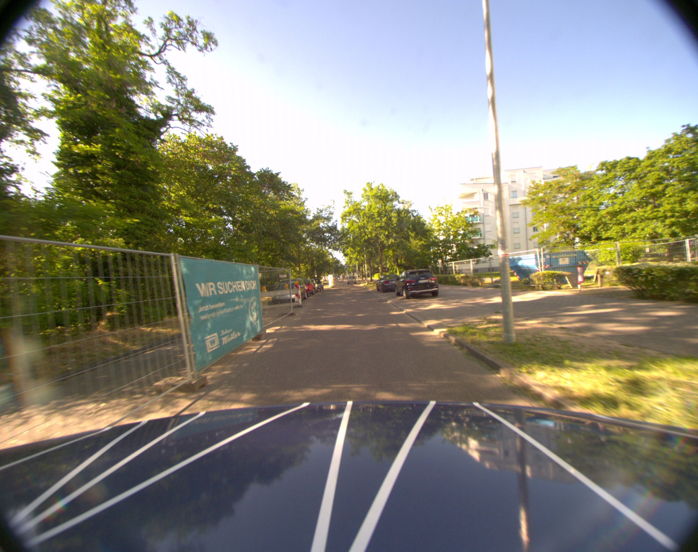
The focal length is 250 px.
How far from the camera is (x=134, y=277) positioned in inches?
352

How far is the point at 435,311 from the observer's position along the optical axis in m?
9.79

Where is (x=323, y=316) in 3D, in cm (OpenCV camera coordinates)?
(-114, 161, 1051)

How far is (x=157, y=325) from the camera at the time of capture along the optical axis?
8.54 m

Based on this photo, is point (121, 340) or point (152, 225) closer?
point (121, 340)

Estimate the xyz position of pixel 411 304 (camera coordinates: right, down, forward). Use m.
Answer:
(3.03, 1.29, 12.16)

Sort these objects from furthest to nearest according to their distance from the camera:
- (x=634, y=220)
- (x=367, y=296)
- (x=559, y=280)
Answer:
(x=634, y=220) → (x=367, y=296) → (x=559, y=280)

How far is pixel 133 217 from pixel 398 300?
496 inches

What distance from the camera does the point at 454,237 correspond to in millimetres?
29927

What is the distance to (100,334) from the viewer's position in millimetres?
7471

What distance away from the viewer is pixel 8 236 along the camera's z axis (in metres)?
4.42

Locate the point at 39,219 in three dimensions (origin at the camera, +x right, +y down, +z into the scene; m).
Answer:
(-5.75, -1.09, 4.53)

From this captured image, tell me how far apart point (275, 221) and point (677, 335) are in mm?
21214

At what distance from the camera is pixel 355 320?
9.22m

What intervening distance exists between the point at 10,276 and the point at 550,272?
19.5 m

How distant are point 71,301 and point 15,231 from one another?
6.18ft

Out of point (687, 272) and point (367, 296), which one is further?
point (367, 296)

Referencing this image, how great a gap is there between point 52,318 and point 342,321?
743 centimetres

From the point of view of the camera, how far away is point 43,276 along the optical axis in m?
5.27

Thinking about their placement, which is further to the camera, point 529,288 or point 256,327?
point 529,288

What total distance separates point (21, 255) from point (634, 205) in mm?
33385

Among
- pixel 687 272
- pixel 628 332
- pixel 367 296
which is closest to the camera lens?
pixel 628 332

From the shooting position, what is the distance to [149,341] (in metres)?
7.12
